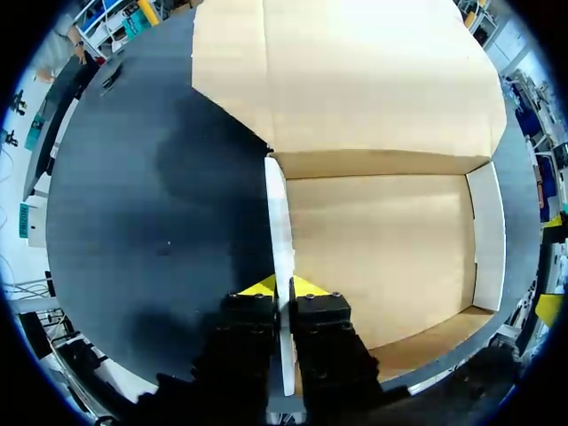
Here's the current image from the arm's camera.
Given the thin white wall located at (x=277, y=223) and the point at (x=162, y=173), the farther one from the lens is the point at (x=162, y=173).
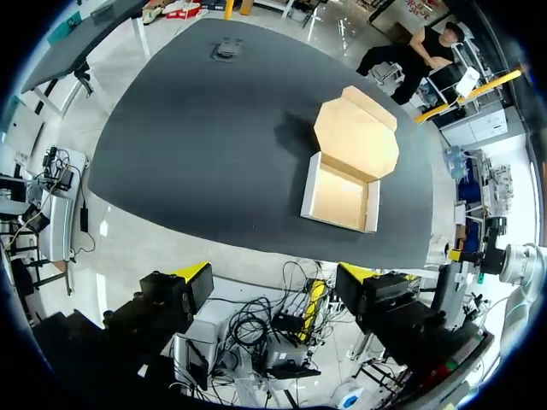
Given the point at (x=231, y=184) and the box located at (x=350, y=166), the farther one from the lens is the box located at (x=350, y=166).
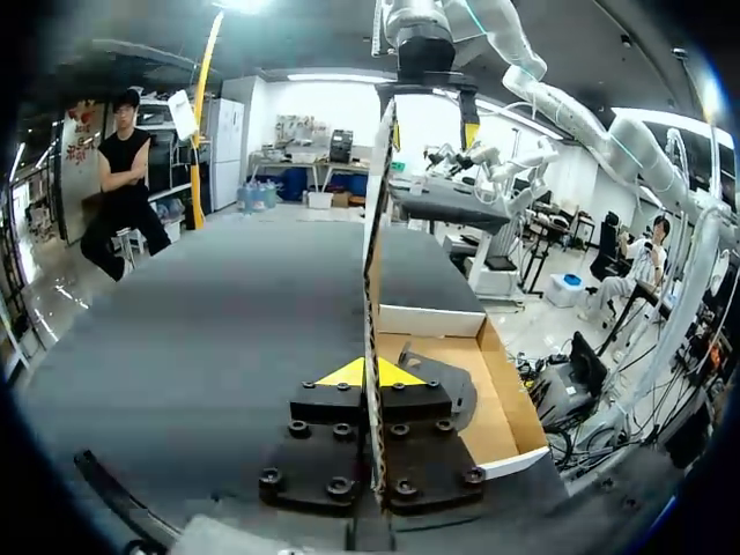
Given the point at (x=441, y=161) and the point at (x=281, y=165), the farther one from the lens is the point at (x=281, y=165).
